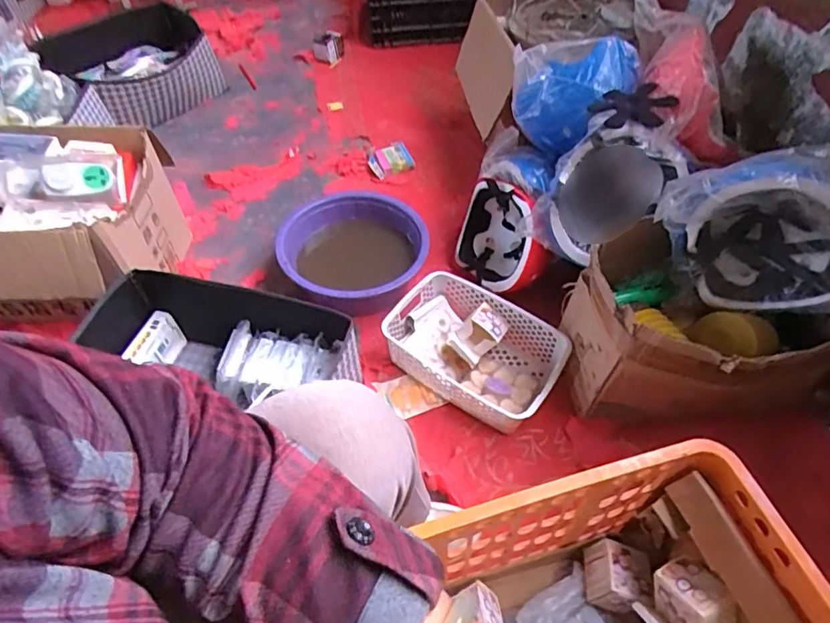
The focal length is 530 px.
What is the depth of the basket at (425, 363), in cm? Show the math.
Endpoints: (397, 303), (549, 392)
Physical span ≈ 31.4 cm
Span in the image = √((549 - 397)² + (392 - 303)²) = 176 px
Distance from the camera = focal length · physical span / span in the image = 530 · 31.4 / 176 = 94.6 cm
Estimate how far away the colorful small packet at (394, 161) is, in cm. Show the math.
Endpoints: (369, 169), (410, 153)
Physical span ≈ 11.1 cm
Span in the image = √((410 - 369)² + (169 - 153)²) = 44 px
Distance from the camera = focal length · physical span / span in the image = 530 · 11.1 / 44 = 133.7 cm
